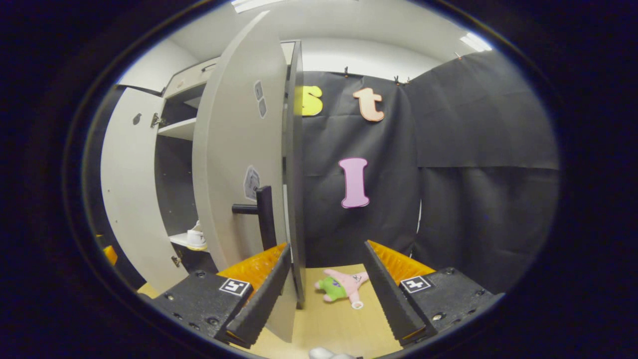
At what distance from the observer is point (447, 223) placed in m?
0.66

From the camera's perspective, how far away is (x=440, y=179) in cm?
71.9

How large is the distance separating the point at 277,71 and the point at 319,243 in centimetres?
100.5

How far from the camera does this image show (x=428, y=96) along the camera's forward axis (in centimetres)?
67.0

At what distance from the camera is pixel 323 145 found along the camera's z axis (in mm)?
924

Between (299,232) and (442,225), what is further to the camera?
(442,225)

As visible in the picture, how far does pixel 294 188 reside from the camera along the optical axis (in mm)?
376

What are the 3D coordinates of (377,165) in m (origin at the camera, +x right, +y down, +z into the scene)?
(0.357, -0.121, 0.923)

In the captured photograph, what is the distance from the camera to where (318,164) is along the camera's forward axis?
3.067 ft

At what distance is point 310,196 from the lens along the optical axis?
94.6cm

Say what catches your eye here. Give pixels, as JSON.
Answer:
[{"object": "wooden floor", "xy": [329, 319]}]

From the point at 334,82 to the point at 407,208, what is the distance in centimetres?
109.0

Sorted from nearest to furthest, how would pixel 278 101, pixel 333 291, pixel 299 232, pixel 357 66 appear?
pixel 278 101, pixel 299 232, pixel 333 291, pixel 357 66

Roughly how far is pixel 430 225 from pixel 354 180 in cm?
61.5

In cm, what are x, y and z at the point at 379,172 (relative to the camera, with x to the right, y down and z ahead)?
(37.0, -7.6, 92.7)

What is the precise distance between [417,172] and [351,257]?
2.594ft

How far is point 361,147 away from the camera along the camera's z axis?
0.92m

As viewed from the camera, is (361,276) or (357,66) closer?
(361,276)
